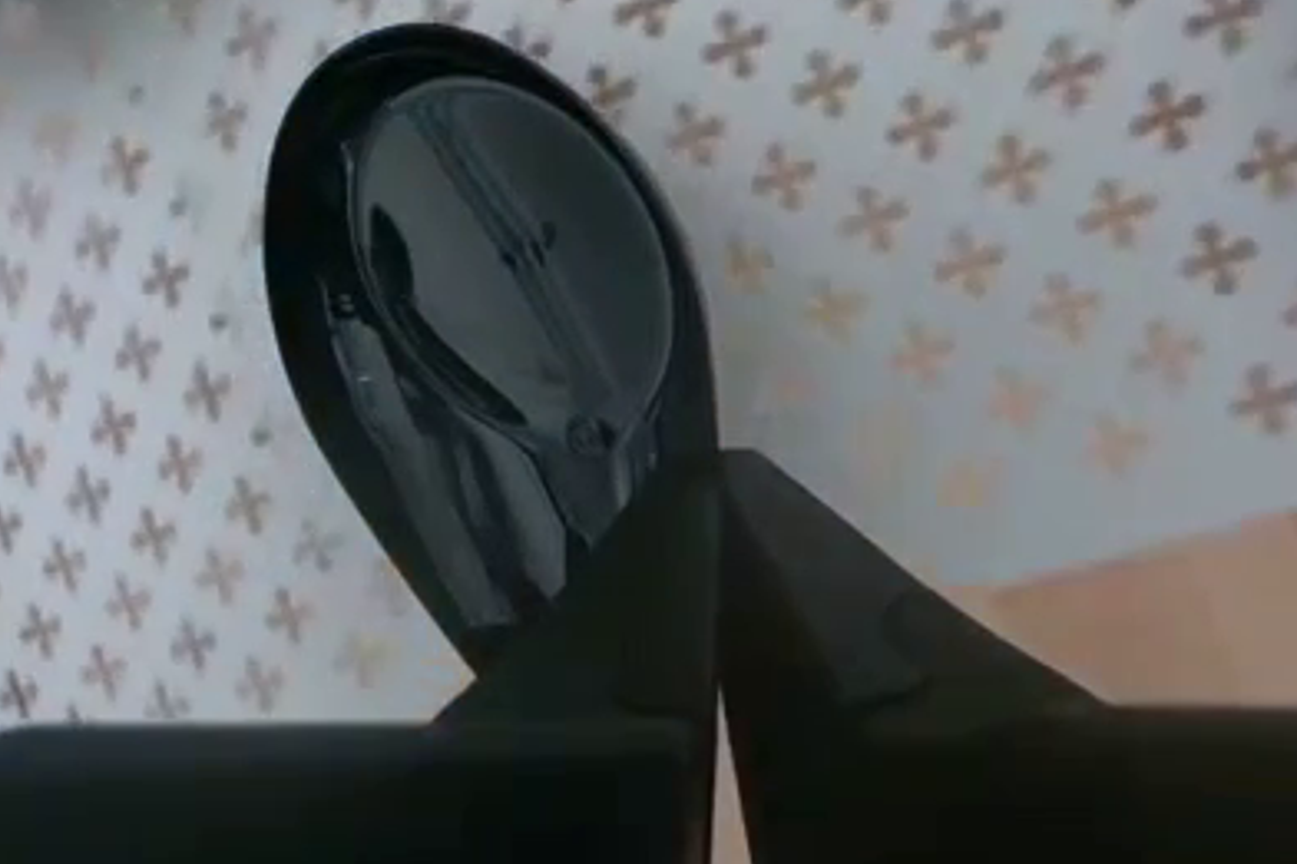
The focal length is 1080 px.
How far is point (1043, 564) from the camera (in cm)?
12.0
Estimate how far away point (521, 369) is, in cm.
11.3
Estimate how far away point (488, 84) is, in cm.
11.2
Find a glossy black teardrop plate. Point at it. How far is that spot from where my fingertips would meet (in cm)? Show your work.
Where the fingertips would meet: pixel (717, 496), depth ≈ 10.9 cm
Glossy black teardrop plate: pixel (481, 289), depth ≈ 11.4 cm
Forward = object depth - fingertip depth = 11.4 - 10.9 = 0.5 cm
Right of the fingertips ≈ -2.5 cm
Down from the fingertips ≈ -2.1 cm
Distance = sqrt(forward^2 + right^2 + down^2) = sqrt(0.5^2 + (-2.5)^2 + (-2.1)^2) = 3.3 cm
